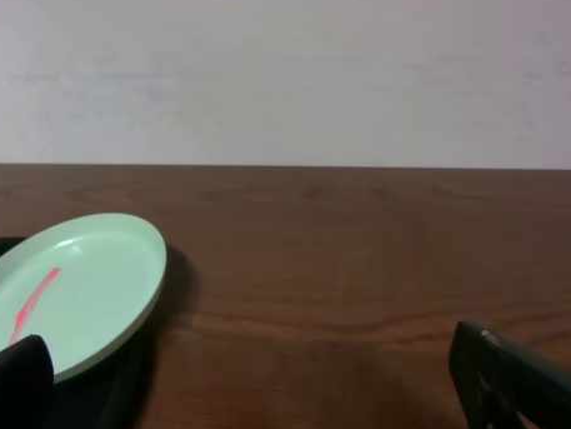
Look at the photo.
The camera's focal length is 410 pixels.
Point (391, 154) nearer to the lens than the back plate at (61, 305)?
no
Estimate the real-world distance between point (477, 343) and the back plate at (61, 305). Report lengths in centimetres.
Approximately 33.5 centimeters.
what is distance of the pale wall at (243, 66) to the camera
Report lengths in centimetres.
It's 55.2 centimeters away.
Is point (176, 335) at less than 20 centimeters from the camera?
no
